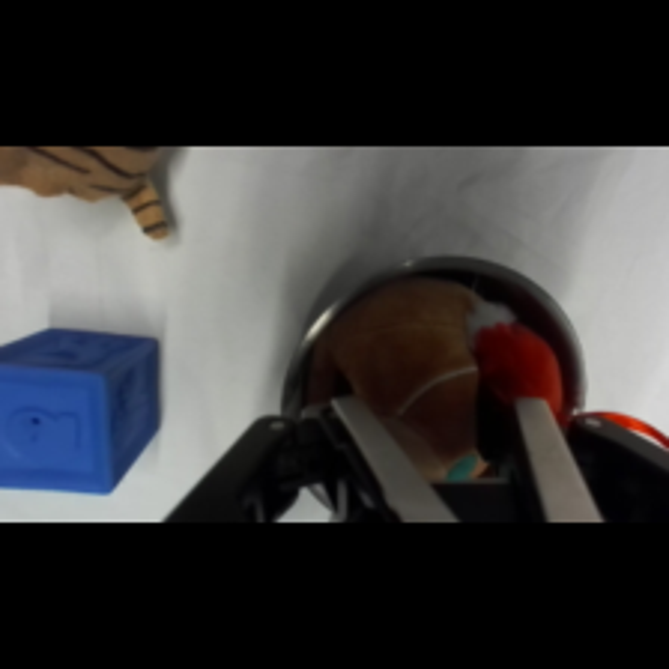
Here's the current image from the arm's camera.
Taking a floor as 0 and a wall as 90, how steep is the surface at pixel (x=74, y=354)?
89 degrees
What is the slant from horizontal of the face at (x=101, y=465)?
3 degrees
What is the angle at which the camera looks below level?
75 degrees
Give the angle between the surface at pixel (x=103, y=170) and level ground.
68 degrees
